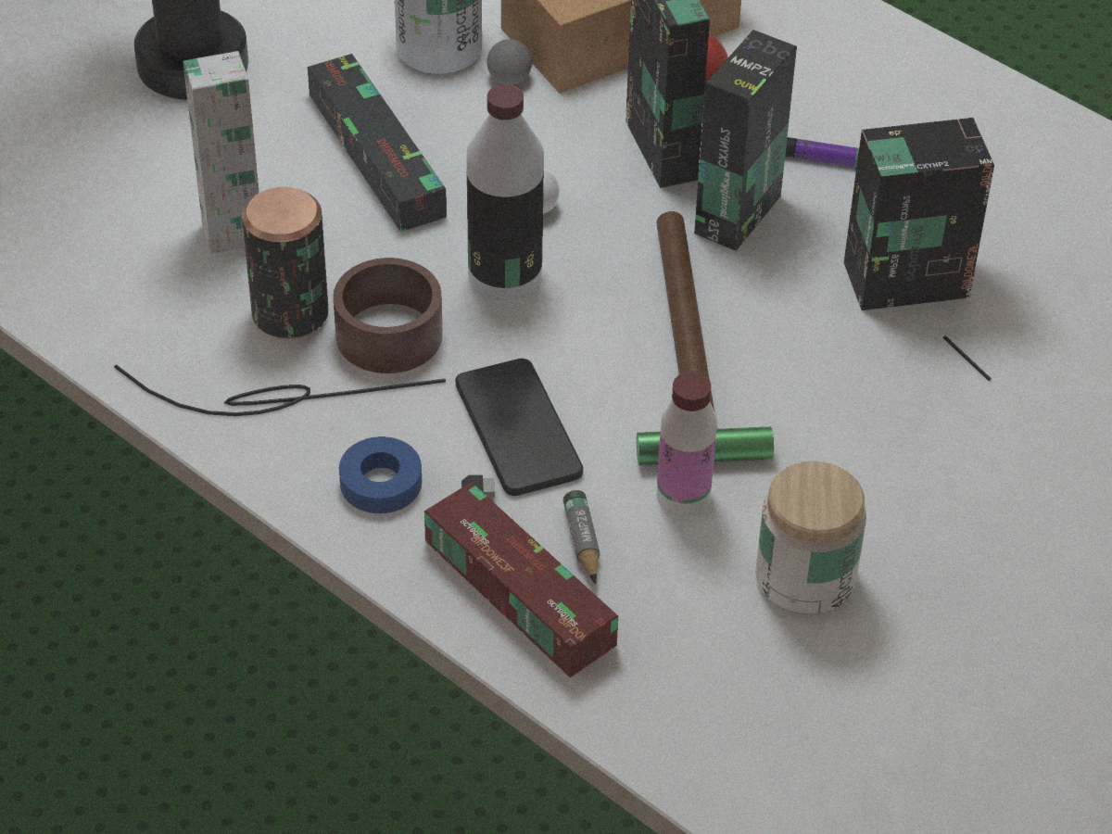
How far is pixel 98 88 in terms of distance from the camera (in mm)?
2400

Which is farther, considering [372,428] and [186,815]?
[186,815]

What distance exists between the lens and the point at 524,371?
84.50 inches

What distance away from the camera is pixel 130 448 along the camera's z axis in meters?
3.032

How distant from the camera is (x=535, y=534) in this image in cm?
203.5

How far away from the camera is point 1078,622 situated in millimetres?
1982

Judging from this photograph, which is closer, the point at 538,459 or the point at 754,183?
the point at 538,459

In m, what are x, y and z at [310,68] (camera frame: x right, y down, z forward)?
(-0.228, -0.324, 2.370)

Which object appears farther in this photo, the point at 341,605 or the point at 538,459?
the point at 341,605

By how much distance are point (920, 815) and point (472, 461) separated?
0.478 m

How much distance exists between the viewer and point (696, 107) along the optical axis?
2.258 m

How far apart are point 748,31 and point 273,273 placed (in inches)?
23.92

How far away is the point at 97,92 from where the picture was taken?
239.7cm

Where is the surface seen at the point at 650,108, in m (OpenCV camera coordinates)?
(0.085, -0.277, 2.291)

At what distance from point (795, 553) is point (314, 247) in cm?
49.0

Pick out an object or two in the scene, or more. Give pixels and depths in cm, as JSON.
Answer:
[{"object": "can", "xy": [285, 262], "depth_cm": 210.8}]

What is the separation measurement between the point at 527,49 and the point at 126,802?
35.97 inches

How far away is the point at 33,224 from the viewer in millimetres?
2271
